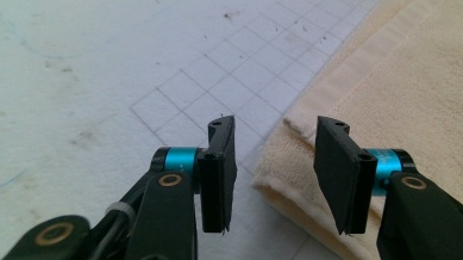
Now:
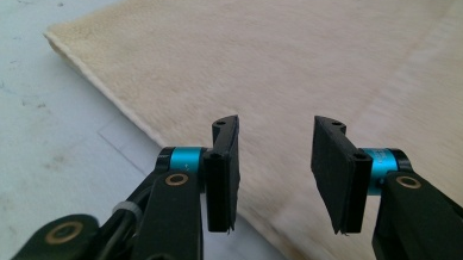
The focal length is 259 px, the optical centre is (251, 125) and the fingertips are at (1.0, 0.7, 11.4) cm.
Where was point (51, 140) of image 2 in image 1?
[78, 112]
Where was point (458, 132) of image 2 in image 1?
out of view
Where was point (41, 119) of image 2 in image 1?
[66, 86]
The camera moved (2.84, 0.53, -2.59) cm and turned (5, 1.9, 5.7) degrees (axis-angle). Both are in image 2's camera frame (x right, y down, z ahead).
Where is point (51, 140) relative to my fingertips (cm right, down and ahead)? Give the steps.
Match in image 1: (78, 112)
Lens distortion: small
Corrected for the turn = (78, 112) rotated by (-5, -1.9, -5.7) degrees = (66, 153)
Parallax in x = 66 - 51 = 15 px
Pixels from centre = 66 - 251 = -185 px
Depth = (focal length * move right - pixels from centre * move ahead) / parallax = (259 * 2.84 - (-185) * (-2.59)) / 15 = (735.56 - 479.15) / 15 = 256.41 / 15 = 17.1 cm
Right of the camera = (x - centre x) * depth / focal length = (51 - 251) * 17.1 / 259 = -13.2 cm
Down from the camera = (y - centre y) * depth / focal length = (140 - 125) * 17.1 / 259 = 1.0 cm
From the fingertips = (right, down, depth) - fingertips = (-13.2, 1.0, 17.1) - (1.0, 0.7, 11.4) = (-14.2, 0.3, 5.7) cm
Would closing now pinch that exact spot? no
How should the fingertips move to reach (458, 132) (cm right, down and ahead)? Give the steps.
Match in image 1: out of view, so can't triangulate
Estimated depth ≈ 17.6 cm
Right of the camera ≈ 14.3 cm
Down from the camera ≈ 0.5 cm
From the fingertips = (right, down, depth) - fingertips = (14.3, 0.5, 17.6) - (1.0, 0.7, 11.4) = (13.3, -0.2, 6.2) cm
Would closing now pinch that exact spot? no
